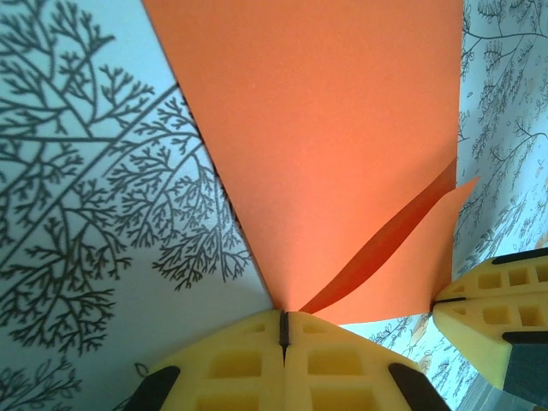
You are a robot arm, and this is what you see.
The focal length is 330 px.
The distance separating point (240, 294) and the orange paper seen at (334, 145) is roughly 0.046m.
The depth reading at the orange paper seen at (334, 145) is 0.091m.
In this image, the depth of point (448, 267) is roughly 0.170m.
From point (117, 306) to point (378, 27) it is 0.093m.
